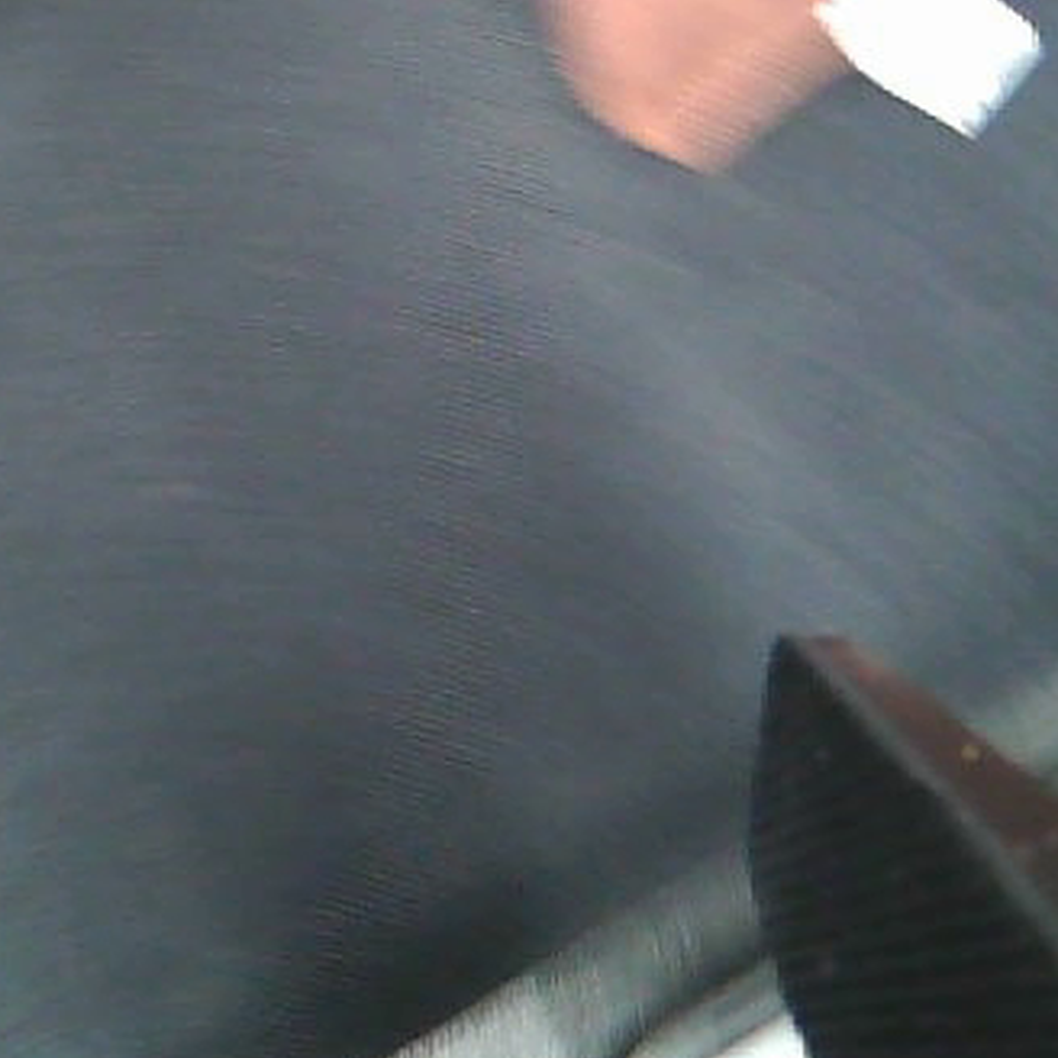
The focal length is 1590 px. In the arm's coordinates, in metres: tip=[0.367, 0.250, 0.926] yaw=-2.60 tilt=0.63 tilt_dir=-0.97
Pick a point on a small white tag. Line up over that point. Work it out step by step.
Small white tag: at (917, 20)
Where the gripper would land: (378, 770)
Gap right in the picture ≈ 0.115 m
Gap up in the picture ≈ 0.157 m
Picture right, in the arm's axes = (cos(yaw), sin(yaw)) = (cos(-2.60), sin(-2.60)) = (-0.857, -0.516)
Picture up, in the arm's axes = (-sin(yaw), cos(yaw)) = (0.516, -0.857)
Move = gap right × picture right + gap up × picture up = 0.115 × (-0.857, -0.516) + 0.157 × (0.516, -0.857) = (-0.018, -0.194) m
Goal = tip + move = (0.367, 0.250) + (-0.018, -0.194) = (0.349, 0.056) m
Length of the move = √((-0.018)² + (-0.194)²) = 0.195 m
Lined up before moving (within 0.02 m)? 0.195 ≥ 0.02, so no
